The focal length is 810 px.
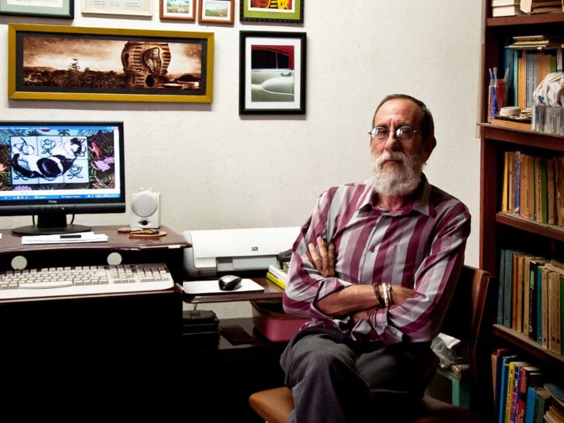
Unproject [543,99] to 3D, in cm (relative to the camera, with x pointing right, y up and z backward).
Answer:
(82, 35, -252)

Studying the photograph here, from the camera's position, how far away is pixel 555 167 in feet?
8.58

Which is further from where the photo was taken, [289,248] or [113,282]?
[289,248]

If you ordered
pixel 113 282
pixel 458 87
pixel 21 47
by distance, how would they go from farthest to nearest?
1. pixel 458 87
2. pixel 21 47
3. pixel 113 282

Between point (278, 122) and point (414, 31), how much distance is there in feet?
2.35

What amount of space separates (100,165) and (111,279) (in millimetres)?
493

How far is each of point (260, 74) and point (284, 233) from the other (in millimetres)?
674

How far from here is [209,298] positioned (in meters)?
2.63

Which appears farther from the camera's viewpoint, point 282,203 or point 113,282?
point 282,203

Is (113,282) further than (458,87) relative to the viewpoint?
No

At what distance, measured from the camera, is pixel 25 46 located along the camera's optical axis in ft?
9.71

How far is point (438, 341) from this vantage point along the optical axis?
121 inches

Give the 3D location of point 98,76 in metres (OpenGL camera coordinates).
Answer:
(-0.70, 0.51, -3.07)

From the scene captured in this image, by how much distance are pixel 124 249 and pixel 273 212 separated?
2.87 ft

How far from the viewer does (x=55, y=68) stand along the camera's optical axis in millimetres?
3014

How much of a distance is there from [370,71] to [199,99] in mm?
745

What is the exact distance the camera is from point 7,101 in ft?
9.79

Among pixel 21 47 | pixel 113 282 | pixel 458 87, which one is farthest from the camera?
pixel 458 87

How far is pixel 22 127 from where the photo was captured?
2720 mm

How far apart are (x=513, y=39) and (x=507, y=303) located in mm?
911

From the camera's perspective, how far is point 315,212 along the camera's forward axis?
99.3 inches

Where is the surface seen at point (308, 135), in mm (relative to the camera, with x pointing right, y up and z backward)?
(109, 318, -3367)

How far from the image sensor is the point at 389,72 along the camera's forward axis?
11.2 feet
